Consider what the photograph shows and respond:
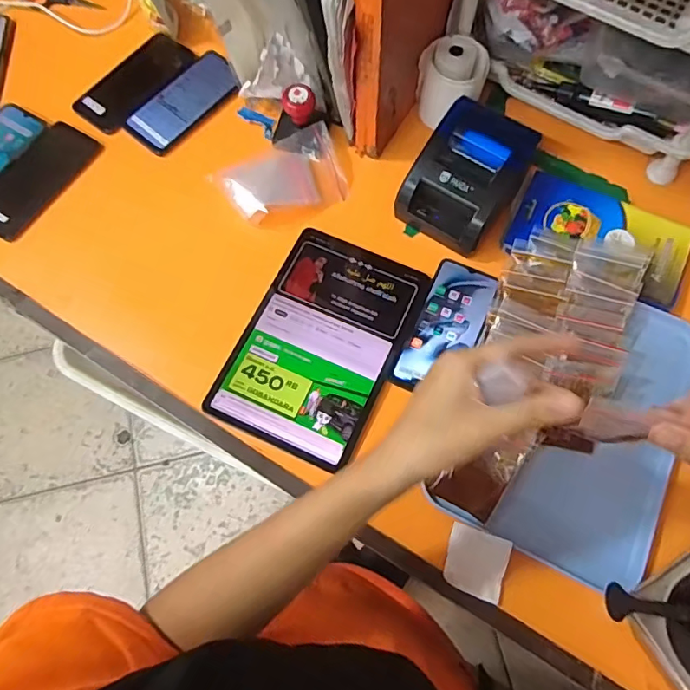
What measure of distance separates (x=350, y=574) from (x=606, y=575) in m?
0.257

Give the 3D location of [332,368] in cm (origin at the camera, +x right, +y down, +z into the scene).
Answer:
(-1.4, 2.6, 55.2)

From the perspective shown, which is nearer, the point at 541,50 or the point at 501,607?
the point at 501,607

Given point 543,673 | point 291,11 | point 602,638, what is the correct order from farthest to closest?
point 543,673 > point 291,11 > point 602,638

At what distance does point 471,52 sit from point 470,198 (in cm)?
19.1

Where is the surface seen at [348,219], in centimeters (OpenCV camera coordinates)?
(0.5, -15.4, 62.4)

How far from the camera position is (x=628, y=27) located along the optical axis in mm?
503

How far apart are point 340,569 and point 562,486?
0.834ft

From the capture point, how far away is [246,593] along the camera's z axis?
13.13 inches

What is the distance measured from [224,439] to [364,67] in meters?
0.413

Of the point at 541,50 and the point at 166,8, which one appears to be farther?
the point at 166,8

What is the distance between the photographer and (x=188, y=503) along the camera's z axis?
1.328 m

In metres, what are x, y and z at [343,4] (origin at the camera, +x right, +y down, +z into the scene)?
(-0.001, -0.307, 0.458)

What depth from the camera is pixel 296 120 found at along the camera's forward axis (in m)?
0.617

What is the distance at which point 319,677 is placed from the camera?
281 mm

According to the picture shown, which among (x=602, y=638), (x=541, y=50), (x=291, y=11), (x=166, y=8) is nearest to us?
(x=602, y=638)

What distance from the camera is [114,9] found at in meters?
0.753

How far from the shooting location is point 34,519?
1321mm

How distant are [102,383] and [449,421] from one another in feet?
2.682

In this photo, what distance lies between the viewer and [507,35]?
620mm

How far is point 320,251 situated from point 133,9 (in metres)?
0.456

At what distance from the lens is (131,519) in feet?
4.314

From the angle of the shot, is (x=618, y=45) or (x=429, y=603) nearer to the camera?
(x=618, y=45)
